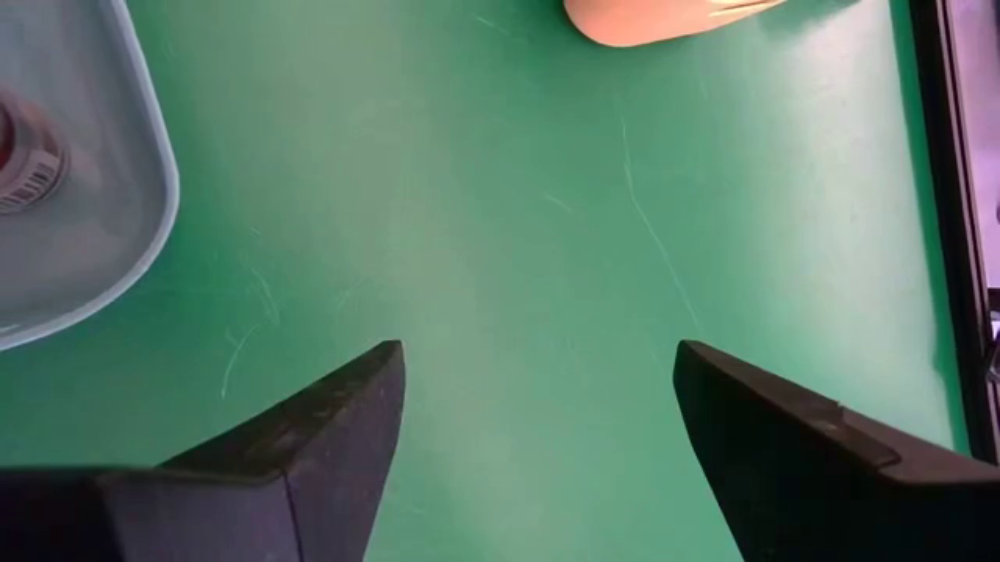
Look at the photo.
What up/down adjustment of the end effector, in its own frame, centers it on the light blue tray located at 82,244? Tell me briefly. 0.3 cm up.
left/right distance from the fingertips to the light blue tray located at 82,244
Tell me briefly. From here, 16.4 cm left.
